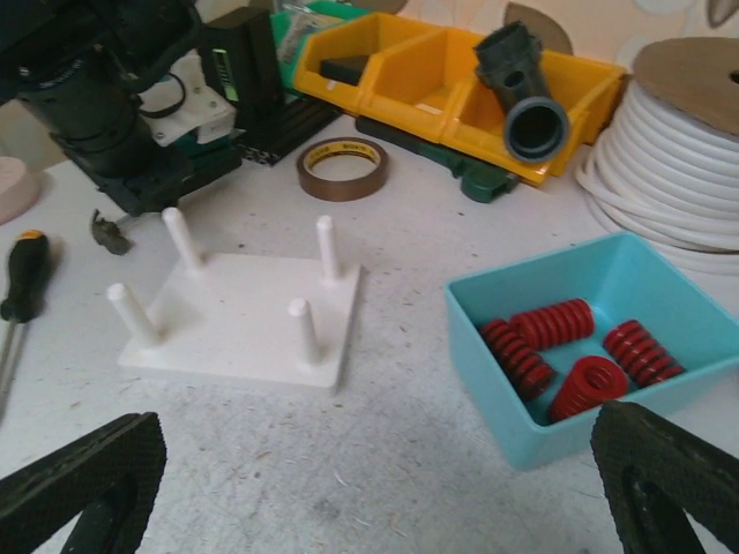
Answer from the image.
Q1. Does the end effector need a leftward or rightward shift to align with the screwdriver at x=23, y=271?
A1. left

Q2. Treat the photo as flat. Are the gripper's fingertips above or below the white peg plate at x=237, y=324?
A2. below

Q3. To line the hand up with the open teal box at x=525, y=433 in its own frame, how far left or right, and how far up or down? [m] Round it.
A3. 0.08 meters right, then 0.10 meters down

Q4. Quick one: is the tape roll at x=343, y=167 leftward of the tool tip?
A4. yep

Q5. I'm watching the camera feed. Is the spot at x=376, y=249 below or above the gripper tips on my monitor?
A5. above

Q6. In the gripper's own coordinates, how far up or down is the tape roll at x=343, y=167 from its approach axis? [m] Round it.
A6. 0.05 meters down

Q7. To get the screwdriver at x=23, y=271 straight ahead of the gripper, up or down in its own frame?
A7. down

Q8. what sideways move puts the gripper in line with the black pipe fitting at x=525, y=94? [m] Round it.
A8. 0.14 meters right

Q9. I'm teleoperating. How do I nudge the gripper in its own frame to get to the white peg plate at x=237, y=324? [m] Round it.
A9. 0.10 meters left, then 0.11 meters down, then 0.21 meters forward

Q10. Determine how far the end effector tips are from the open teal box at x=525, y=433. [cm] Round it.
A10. approximately 16 centimeters

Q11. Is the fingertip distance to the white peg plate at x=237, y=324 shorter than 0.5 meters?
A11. yep

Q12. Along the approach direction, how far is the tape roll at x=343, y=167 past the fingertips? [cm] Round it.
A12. approximately 43 centimeters

